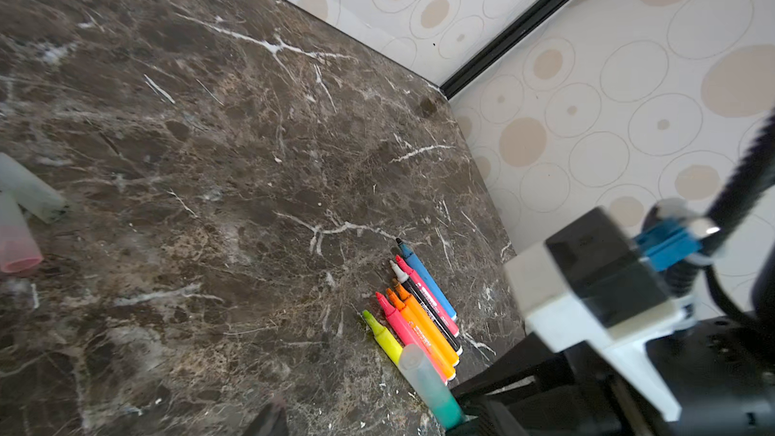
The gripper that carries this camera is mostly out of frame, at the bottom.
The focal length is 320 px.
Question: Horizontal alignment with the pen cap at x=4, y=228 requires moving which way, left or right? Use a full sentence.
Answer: Horizontally, the pen cap at x=4, y=228 is offset from the gripper to the left.

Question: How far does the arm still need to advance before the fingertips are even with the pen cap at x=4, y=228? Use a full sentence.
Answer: To be level with the pen cap at x=4, y=228, the gripper must still advance 80 mm.

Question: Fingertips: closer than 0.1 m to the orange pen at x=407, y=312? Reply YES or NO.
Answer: NO.

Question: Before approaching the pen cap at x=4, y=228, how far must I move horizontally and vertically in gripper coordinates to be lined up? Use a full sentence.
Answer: To center the pen cap at x=4, y=228 on the tool axis, the gripper moves 185 mm to the left and 21 mm up.

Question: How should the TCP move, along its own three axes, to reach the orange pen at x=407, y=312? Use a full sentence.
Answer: Using the gripper's own axes, the move from the fingertips to the orange pen at x=407, y=312 is 27 mm to the right, 137 mm down and 214 mm forward.

